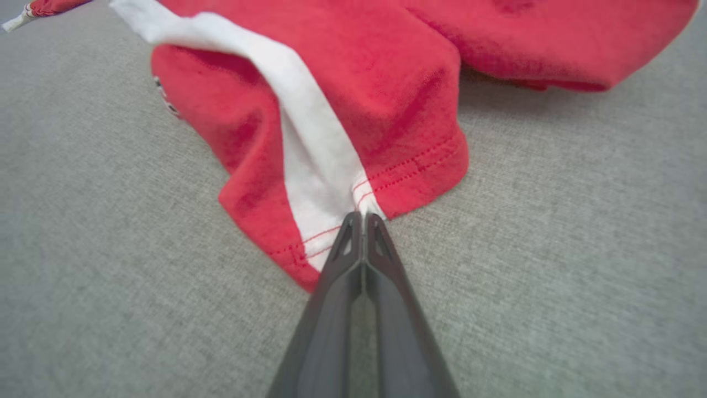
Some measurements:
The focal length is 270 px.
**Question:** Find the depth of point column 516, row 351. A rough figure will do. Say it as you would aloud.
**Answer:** eight centimetres

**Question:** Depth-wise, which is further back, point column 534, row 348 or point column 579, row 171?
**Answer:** point column 579, row 171

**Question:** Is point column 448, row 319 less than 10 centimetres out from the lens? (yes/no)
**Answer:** yes

